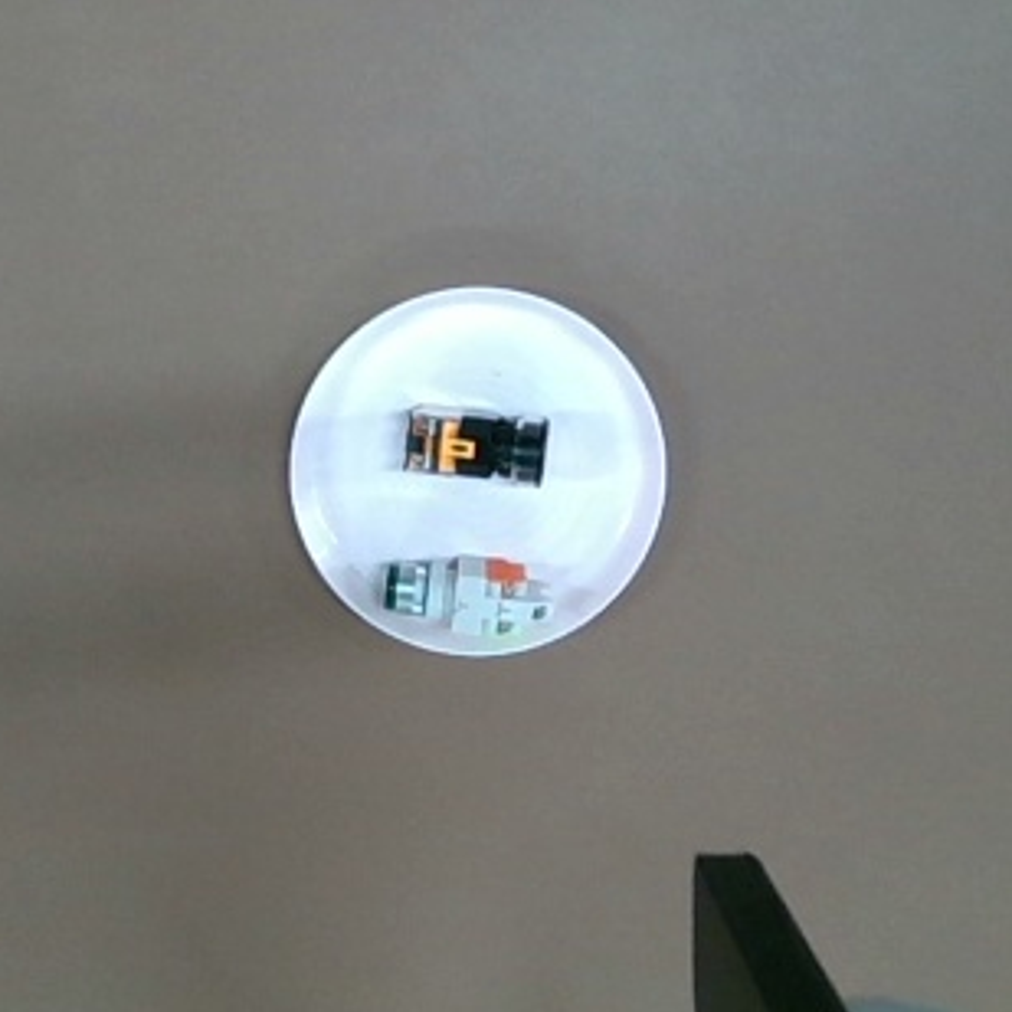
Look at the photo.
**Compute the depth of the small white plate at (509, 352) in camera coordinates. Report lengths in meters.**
roughly 0.629 meters

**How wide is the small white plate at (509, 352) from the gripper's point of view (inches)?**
roughly 7.2 inches

